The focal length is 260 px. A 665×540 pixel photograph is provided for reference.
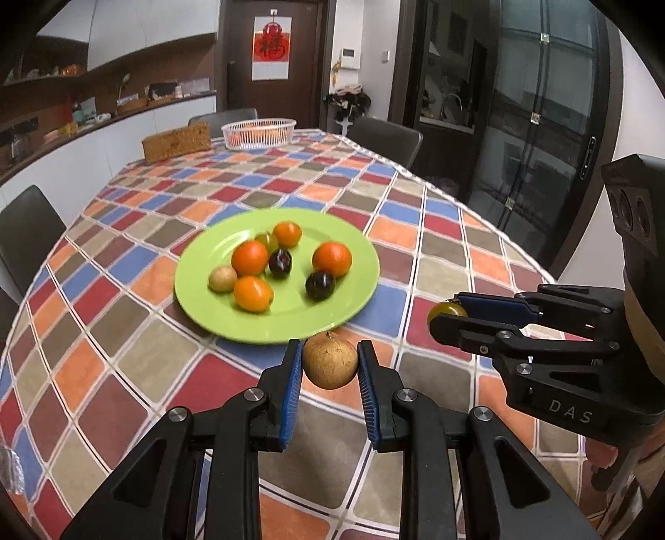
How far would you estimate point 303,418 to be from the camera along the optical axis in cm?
16.3

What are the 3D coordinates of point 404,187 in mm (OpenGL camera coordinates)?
(162, 205, -513)

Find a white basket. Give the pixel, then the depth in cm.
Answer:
(258,133), 68.7 cm

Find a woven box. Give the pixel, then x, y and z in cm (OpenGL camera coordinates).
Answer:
(177, 141), at (-52.5, 48.4, -66.7)

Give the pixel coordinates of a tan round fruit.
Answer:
[331,362]

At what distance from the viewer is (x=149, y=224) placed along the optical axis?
347mm

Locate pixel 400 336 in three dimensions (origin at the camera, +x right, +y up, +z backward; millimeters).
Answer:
(64, -49, -223)

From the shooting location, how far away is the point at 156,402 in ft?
0.50

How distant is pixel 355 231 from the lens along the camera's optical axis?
1.025 ft

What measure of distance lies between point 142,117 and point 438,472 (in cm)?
211.4

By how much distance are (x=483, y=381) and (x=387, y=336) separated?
0.332 ft

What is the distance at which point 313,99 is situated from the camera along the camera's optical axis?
1.96 meters

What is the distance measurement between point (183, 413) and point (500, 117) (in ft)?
5.16

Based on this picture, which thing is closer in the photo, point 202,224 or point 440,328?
point 440,328

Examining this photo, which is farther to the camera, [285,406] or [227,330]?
[227,330]

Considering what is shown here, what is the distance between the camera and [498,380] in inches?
7.34

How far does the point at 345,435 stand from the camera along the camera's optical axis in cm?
15.5

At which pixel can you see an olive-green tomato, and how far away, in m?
[443, 310], 0.146 m

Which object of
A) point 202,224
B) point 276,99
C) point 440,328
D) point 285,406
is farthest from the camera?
point 276,99

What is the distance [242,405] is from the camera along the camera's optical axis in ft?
0.24

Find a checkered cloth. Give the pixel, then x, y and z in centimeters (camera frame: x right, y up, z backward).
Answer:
(125, 332), at (-20.8, -5.1, -19.5)

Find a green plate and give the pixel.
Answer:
[353, 245]

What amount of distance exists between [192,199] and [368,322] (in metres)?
0.40
